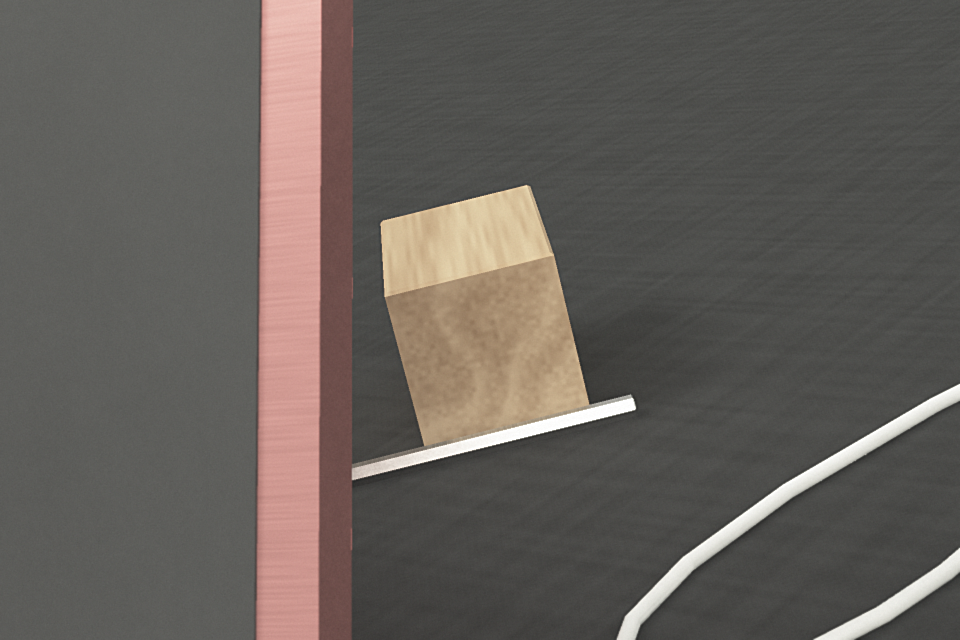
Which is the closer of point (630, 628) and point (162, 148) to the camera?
point (162, 148)

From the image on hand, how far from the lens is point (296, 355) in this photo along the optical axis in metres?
0.258

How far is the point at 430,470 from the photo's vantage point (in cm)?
47.2

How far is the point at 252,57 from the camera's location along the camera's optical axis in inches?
10.49

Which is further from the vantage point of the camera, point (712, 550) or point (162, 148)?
point (712, 550)

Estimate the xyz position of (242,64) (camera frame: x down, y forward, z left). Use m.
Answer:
(-0.033, 0.267, 0.031)

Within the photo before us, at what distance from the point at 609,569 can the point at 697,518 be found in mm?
24

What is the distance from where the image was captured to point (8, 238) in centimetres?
28.1

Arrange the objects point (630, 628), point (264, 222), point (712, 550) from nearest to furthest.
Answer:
point (264, 222) < point (630, 628) < point (712, 550)

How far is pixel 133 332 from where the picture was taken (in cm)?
27.0

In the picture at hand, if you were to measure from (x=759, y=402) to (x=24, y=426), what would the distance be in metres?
0.225

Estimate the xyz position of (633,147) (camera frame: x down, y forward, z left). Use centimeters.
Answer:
(-5.9, 70.2, -5.2)

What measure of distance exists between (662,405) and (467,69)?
0.441 meters

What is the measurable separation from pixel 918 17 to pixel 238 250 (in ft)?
1.859

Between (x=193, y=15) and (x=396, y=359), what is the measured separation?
284 millimetres

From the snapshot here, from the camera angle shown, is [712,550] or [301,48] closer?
[301,48]

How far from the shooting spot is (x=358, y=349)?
56.7 cm

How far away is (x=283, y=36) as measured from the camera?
265mm

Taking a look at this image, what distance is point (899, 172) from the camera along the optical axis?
1.976 feet

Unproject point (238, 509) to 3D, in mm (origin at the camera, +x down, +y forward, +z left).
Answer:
(24, 259, 30)

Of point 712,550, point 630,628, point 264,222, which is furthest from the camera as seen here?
point 712,550

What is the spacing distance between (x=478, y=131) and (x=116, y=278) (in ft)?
1.683

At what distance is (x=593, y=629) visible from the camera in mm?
380
